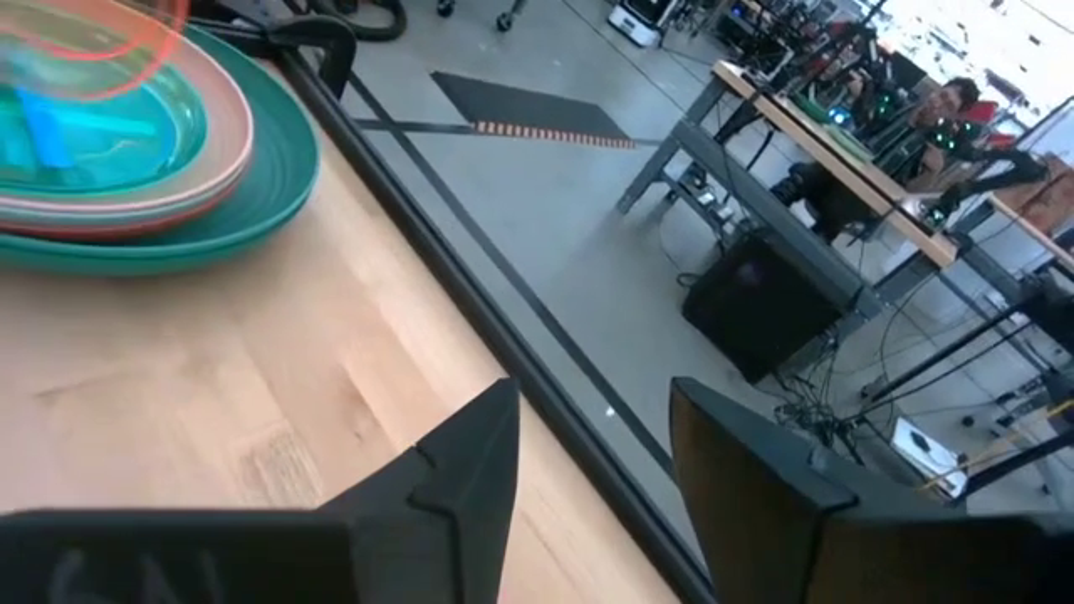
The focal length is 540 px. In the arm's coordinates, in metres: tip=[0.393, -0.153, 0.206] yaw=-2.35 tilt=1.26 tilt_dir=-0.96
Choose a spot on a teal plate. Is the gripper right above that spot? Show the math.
Teal plate: at (218, 235)
Going straight down, the gripper lands: below the picture
Gap right in the picture ≈ -0.132 m
Gap up in the picture ≈ 0.198 m
Picture right, in the arm's axes = (cos(yaw), sin(yaw)) = (cos(-2.35), sin(-2.35)) = (-0.703, -0.711)
Picture up, in the arm's axes = (-sin(yaw), cos(yaw)) = (0.711, -0.703)
Move = gap right × picture right + gap up × picture up = -0.132 × (-0.703, -0.711) + 0.198 × (0.711, -0.703) = (0.234, -0.045) m
Goal = tip + move = (0.393, -0.153) + (0.234, -0.045) = (0.627, -0.198) m
Distance to move = √(0.234² + (-0.045)²) = 0.238 m
Lined up (within 0.02 m)? 0.238 ≥ 0.02, so no
